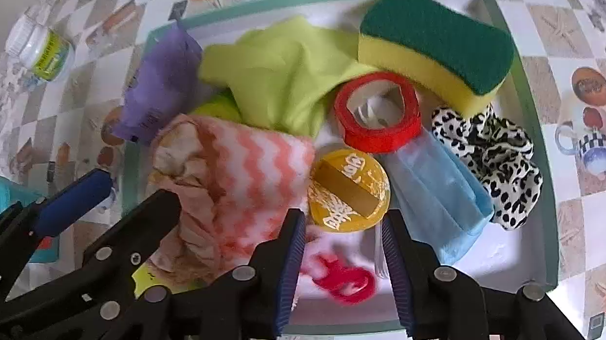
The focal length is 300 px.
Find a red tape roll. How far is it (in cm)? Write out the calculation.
Pixel: (388, 139)
Edges: (340, 123), (418, 102)
Size in the image = √((418 - 340)² + (123 - 102)²) = 81 px
True size ≈ 4.9 cm
Depth = focal length · true size / size in the image = 300 · 4.9 / 81 = 18.1 cm
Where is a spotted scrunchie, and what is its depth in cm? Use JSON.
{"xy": [493, 148], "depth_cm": 16.2}
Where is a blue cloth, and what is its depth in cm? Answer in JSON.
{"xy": [445, 205], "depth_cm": 13.4}
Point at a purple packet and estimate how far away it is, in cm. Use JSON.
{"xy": [163, 82], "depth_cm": 18.0}
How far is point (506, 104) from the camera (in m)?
0.193
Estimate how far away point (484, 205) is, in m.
0.122
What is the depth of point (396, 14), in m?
0.181
